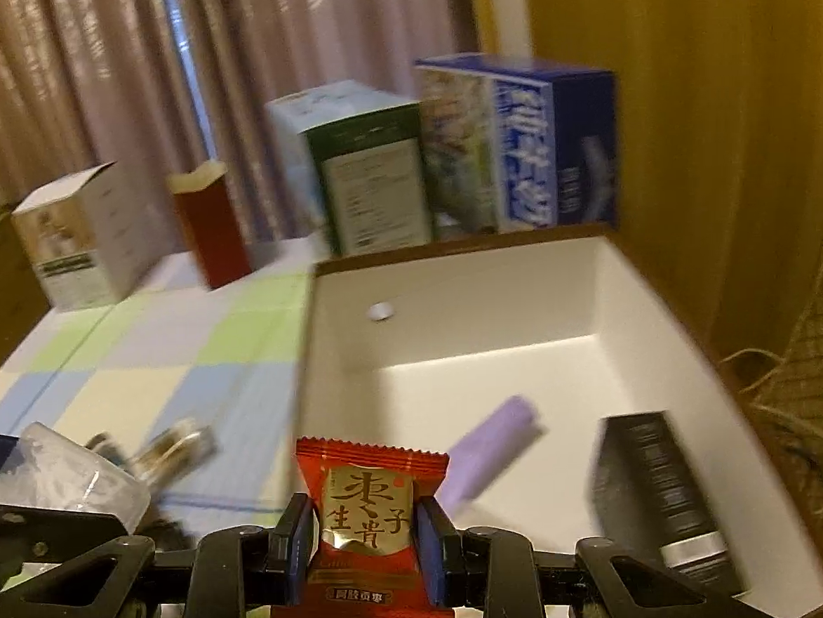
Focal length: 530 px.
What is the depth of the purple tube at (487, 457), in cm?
38.2
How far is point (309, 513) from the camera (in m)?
0.127
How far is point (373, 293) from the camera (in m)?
0.431
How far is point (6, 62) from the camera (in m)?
1.258
